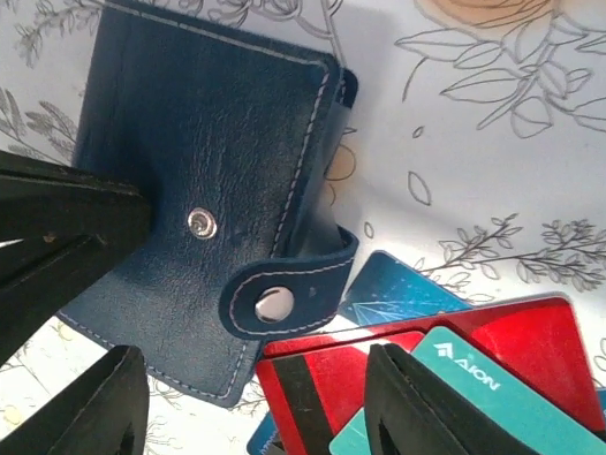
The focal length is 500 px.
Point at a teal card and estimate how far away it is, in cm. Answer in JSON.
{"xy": [502, 397], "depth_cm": 12.9}
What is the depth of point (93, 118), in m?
0.14
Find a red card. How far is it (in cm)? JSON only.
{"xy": [523, 332], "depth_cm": 12.6}
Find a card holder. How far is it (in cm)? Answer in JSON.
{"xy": [218, 104], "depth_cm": 12.5}
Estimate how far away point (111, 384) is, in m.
0.08
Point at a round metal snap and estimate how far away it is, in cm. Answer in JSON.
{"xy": [275, 303], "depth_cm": 11.8}
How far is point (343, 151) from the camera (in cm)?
13.7
